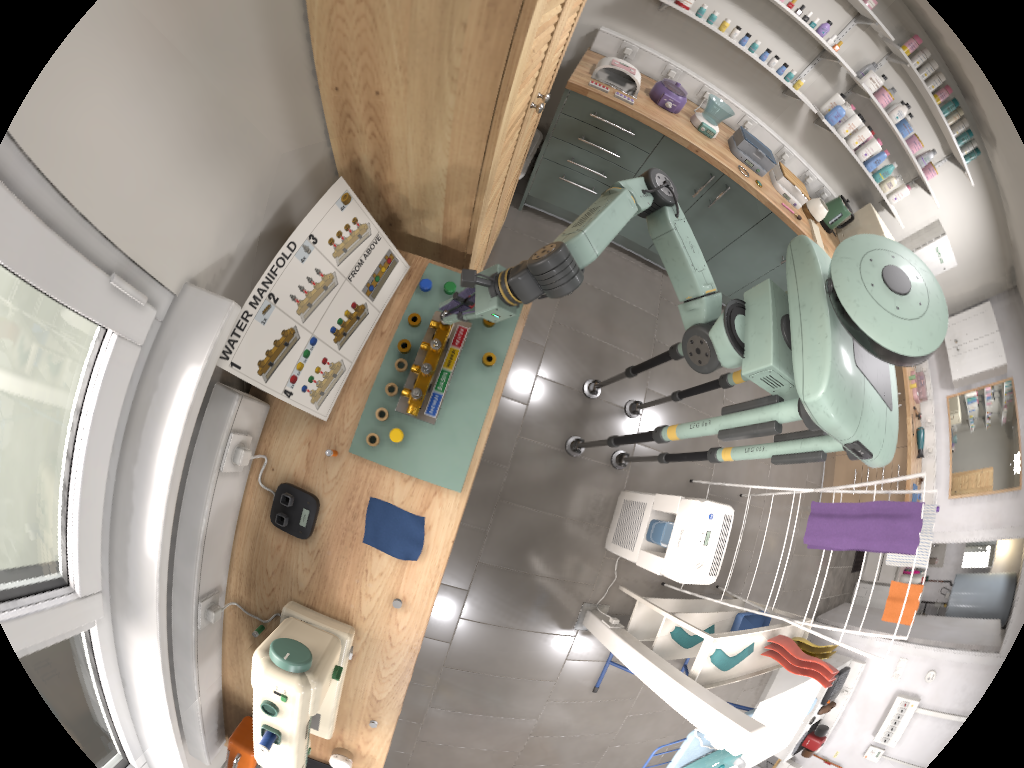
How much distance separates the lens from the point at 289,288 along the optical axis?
0.511 metres

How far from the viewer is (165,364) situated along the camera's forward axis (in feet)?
1.100

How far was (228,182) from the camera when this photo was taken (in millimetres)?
365

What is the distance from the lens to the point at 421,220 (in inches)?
32.01

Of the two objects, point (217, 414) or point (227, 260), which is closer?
point (227, 260)

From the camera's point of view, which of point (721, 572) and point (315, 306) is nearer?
point (315, 306)

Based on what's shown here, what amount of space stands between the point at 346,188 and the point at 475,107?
0.968ft

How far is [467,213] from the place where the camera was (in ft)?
2.450

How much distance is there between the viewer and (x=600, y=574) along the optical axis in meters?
1.470

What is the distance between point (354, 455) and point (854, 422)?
3.198 feet

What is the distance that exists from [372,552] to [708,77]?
2.354 meters

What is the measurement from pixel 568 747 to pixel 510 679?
2.565 ft

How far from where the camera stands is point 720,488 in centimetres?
172.0

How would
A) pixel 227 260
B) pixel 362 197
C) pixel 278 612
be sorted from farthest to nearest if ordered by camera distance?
pixel 362 197
pixel 278 612
pixel 227 260

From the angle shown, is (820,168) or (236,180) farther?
(820,168)

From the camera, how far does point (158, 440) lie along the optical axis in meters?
0.311

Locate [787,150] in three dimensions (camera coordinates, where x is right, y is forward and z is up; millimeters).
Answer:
(1494, 1098, 1266)

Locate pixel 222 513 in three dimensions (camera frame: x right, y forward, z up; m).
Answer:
(-0.614, 0.501, -0.275)

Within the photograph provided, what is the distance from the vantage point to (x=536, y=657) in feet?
4.295

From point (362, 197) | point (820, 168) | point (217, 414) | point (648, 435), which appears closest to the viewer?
point (217, 414)

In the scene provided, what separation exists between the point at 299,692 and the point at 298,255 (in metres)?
0.765

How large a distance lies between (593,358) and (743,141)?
133.8cm

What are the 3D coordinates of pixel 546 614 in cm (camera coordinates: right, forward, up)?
(16.6, 137.4, -110.8)
